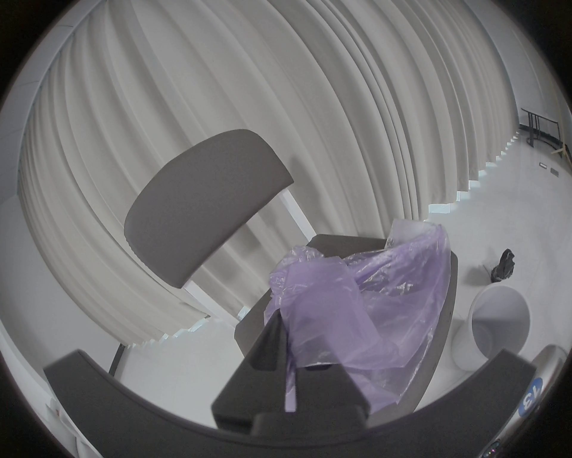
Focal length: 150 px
Input: From the camera, how far is the point at 216,296? Use millimeters.
Output: ~792 mm
Input: Tell me if the point at 185,116 is nearer to the camera than 200 mm. Answer yes or no.
Output: No
Input: I'd like to know how much farther the point at 366,223 is than the point at 179,117 from where the camera is. Use millimeters.
Output: ~286 mm
Input: How far away from the viewer does the point at 199,210 sit? Use millimeters.
Output: ~288 mm
Input: What's the depth of the point at 322,205 in this frame? Use millimeters.
Output: ~614 mm
Input: What is the depth value of the point at 248,202? Use millimeters.
Output: ~346 mm
